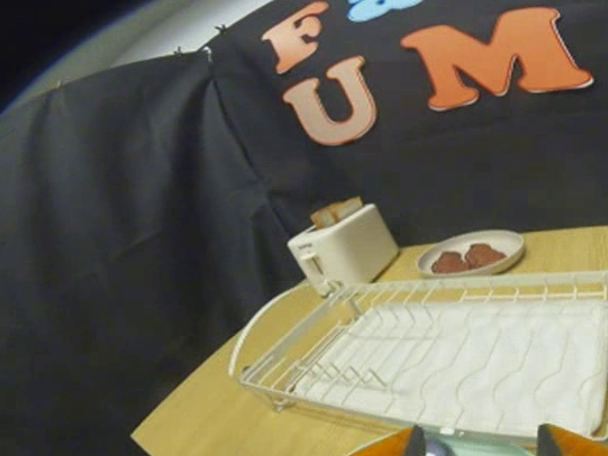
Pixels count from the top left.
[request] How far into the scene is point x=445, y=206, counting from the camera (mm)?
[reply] 768 mm
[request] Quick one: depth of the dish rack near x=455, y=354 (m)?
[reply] 0.377 m
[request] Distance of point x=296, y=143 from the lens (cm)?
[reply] 100.4 cm
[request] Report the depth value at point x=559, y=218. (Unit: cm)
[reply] 59.4 cm
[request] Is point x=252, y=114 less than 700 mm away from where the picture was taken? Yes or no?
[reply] No
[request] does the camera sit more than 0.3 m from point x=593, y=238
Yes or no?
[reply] Yes
